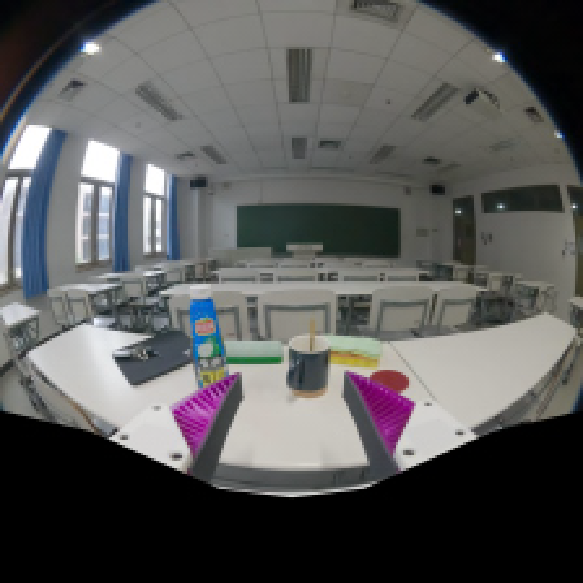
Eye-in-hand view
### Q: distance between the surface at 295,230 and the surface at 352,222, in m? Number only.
1.71

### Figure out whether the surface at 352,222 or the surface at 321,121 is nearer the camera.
surface at 321,121

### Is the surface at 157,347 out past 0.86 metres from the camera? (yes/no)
No

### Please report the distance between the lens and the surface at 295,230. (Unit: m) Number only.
6.35

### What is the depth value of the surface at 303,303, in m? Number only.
1.22

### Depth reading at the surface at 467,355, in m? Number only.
0.47

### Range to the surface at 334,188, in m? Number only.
6.37

